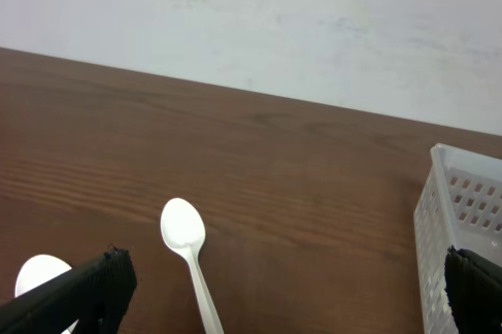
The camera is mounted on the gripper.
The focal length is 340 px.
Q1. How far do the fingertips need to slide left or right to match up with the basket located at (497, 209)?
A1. Close to 0.24 m right.

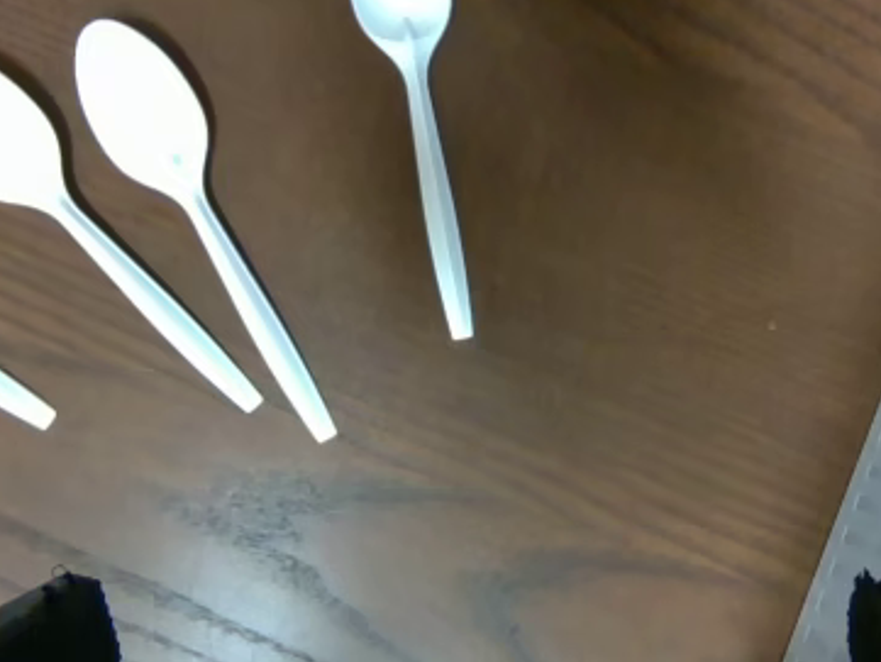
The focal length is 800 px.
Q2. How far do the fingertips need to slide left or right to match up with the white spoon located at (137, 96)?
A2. Close to 0.12 m left.

